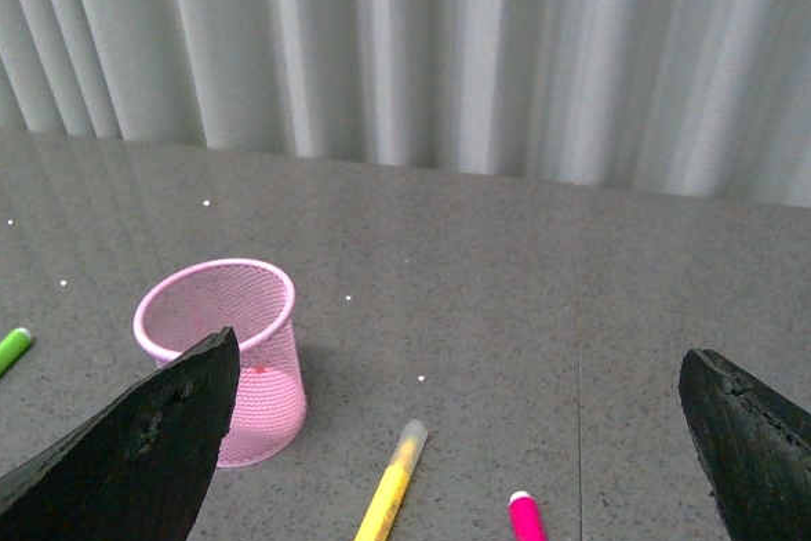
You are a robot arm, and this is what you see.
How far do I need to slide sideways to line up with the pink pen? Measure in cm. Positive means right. 5.0
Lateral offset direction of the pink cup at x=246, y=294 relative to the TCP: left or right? left
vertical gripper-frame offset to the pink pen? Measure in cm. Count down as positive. 21.0
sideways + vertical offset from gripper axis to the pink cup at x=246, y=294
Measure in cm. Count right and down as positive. -11.7, 13.8
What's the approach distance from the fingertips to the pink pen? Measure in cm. 11.0
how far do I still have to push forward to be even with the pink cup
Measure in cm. 20.8
